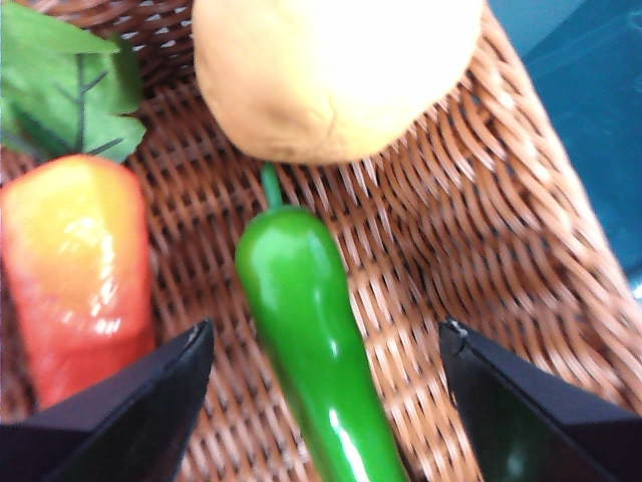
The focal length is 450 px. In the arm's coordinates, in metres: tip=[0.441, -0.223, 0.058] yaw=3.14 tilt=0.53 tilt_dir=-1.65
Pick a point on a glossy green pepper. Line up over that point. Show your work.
Glossy green pepper: pixel (306, 336)
Spot straight below the gripper: (328, 333)
Gap right in the picture ≈ -0.006 m
Gap up in the picture ≈ -0.001 m
Picture right, in the arm's axes = (cos(yaw), sin(yaw)) = (cos(3.14), sin(3.14)) = (-1.000, 0.002)
Picture up, in the arm's axes = (-sin(yaw), cos(yaw)) = (-0.002, -1.000)
Move = gap right · picture right + gap up · picture up = -0.006 · (-1.000, 0.002) + (-0.001) · (-0.002, -1.000) = (0.006, 0.001) m
Goal = tip + move = (0.441, -0.223) + (0.006, 0.001) = (0.447, -0.222) m
Distance to move = √(0.006² + 0.001²) = 0.006 m
Lined up to begin with (within 0.02 m)? 0.006 < 0.02, so yes
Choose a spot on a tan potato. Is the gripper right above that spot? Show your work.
Tan potato: pixel (331, 70)
Spot straight below the gripper: (328, 333)
Gap right in the picture ≈ 0.000 m
Gap up in the picture ≈ 0.061 m
Picture right, in the arm's axes = (cos(yaw), sin(yaw)) = (cos(3.14), sin(3.14)) = (-1.000, 0.002)
Picture up, in the arm's axes = (-sin(yaw), cos(yaw)) = (-0.002, -1.000)
Move = gap right · picture right + gap up · picture up = 0.000 · (-1.000, 0.002) + 0.061 · (-0.002, -1.000) = (0.000, -0.061) m
Goal = tip + move = (0.441, -0.223) + (0.000, -0.061) = (0.441, -0.284) m
Distance to move = √(0.000² + (-0.061)²) = 0.061 m
Lined up (within 0.02 m)? 0.061 ≥ 0.02, so no
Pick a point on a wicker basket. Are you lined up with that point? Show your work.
Wicker basket: pixel (471, 252)
Spot straight below the gripper: (328, 333)
Gap right in the picture ≈ 0.047 m
Gap up in the picture ≈ 0.025 m
Picture right, in the arm's axes = (cos(yaw), sin(yaw)) = (cos(3.14), sin(3.14)) = (-1.000, 0.002)
Picture up, in the arm's axes = (-sin(yaw), cos(yaw)) = (-0.002, -1.000)
Move = gap right · picture right + gap up · picture up = 0.047 · (-1.000, 0.002) + 0.025 · (-0.002, -1.000) = (-0.047, -0.025) m
Goal = tip + move = (0.441, -0.223) + (-0.047, -0.025) = (0.394, -0.248) m
Distance to move = √((-0.047)² + (-0.025)²) = 0.053 m
Lined up (within 0.02 m)? 0.053 ≥ 0.02, so no
